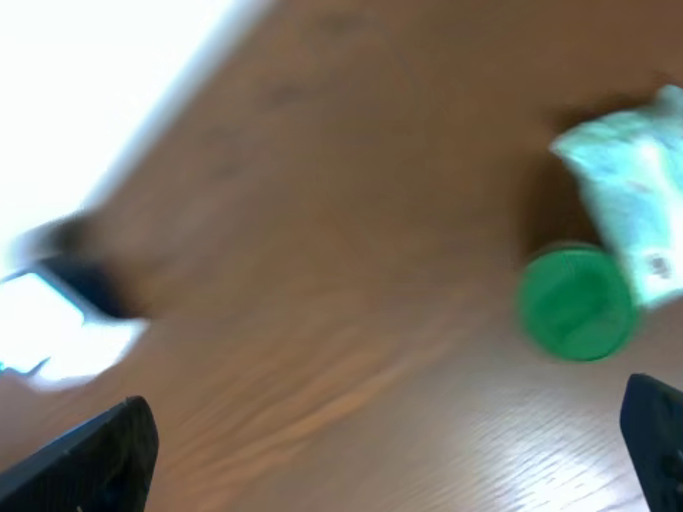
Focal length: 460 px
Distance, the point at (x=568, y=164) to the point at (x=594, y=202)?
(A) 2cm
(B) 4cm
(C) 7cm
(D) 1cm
(B) 4cm
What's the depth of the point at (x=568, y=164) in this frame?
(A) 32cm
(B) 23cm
(A) 32cm
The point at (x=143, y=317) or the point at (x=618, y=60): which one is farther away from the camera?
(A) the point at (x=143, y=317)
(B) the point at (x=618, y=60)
(A) the point at (x=143, y=317)
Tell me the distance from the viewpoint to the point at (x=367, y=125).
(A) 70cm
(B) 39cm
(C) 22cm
(B) 39cm
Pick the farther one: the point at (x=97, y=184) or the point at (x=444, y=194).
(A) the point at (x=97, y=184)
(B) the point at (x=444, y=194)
(A) the point at (x=97, y=184)
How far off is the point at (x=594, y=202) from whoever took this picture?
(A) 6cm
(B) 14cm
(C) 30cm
(C) 30cm
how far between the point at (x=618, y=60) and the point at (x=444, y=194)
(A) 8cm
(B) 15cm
(B) 15cm
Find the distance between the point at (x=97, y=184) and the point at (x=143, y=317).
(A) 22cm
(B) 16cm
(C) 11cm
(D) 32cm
(B) 16cm
